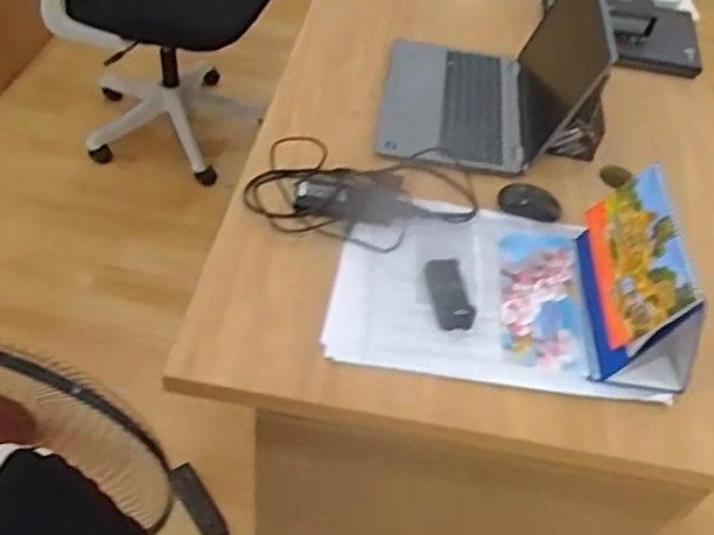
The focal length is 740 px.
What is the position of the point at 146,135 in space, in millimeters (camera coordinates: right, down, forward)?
(-620, -388, 2171)

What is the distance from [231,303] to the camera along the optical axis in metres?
0.927

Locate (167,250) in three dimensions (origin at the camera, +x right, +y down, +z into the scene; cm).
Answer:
(-50.9, -4.7, 198.0)

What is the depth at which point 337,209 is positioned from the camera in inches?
40.74

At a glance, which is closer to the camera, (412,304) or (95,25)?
(412,304)

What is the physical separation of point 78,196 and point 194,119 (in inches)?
15.74

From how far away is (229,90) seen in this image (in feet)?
8.297

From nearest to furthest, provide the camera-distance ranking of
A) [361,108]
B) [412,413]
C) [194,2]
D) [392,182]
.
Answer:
[412,413], [392,182], [361,108], [194,2]

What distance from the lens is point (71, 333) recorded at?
1825mm

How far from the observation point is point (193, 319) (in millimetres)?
905

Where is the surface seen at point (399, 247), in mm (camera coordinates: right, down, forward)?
(58, -27, 1007)

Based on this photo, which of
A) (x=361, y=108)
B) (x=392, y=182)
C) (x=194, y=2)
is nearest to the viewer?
(x=392, y=182)

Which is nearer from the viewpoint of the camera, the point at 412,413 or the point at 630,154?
the point at 412,413

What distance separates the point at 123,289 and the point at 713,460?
1.462 metres

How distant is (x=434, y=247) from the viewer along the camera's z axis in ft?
3.290

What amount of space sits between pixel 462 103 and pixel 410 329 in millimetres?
479

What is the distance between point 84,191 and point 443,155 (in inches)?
51.60

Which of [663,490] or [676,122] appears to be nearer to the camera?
[663,490]

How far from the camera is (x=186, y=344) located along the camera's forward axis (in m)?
0.876

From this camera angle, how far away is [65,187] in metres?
2.075

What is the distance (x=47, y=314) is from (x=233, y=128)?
75.4 cm

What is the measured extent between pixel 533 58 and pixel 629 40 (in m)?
0.236

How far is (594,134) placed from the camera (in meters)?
1.186
